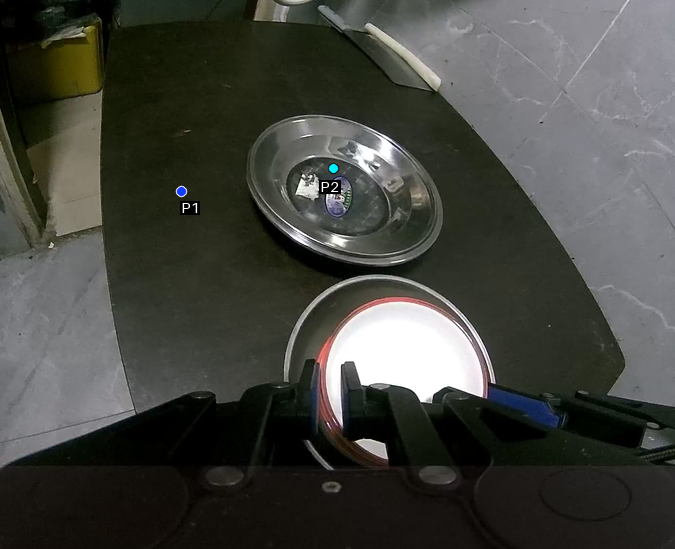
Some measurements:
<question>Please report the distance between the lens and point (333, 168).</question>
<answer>Roughly 31.8 centimeters.</answer>
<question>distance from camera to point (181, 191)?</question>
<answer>Roughly 26.6 centimeters.</answer>
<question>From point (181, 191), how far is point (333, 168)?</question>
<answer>Roughly 13.5 centimeters.</answer>
